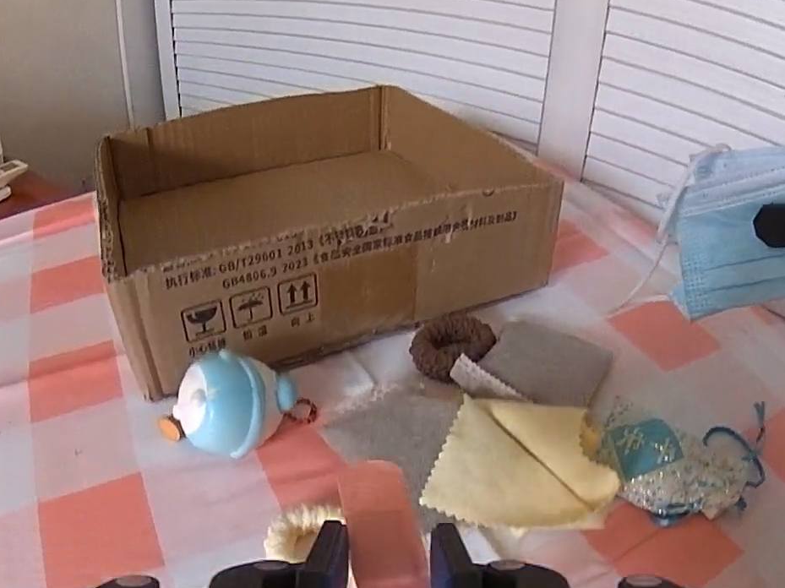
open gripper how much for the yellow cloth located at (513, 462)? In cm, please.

roughly 7 cm

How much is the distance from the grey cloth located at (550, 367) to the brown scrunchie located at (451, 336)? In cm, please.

roughly 6 cm

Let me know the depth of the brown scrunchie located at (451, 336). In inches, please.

roughly 14 in

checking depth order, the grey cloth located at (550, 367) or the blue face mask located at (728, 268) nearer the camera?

the blue face mask

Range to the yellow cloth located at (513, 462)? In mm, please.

roughly 259 mm

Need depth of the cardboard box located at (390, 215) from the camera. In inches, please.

roughly 12 in

